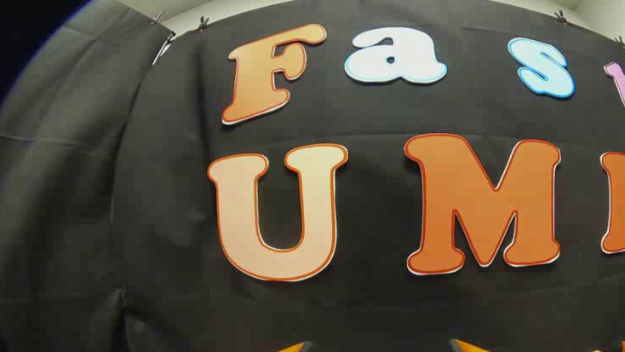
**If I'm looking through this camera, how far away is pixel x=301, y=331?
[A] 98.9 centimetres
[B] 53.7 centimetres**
[B]

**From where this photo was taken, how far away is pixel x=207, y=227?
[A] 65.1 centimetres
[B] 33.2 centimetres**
[A]

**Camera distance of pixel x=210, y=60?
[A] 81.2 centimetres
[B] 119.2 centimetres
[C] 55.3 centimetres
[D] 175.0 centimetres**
[A]

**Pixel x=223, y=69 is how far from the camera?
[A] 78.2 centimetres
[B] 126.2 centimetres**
[A]

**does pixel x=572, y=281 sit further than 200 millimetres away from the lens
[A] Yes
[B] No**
[A]

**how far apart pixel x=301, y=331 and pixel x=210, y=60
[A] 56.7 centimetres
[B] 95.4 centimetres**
[B]

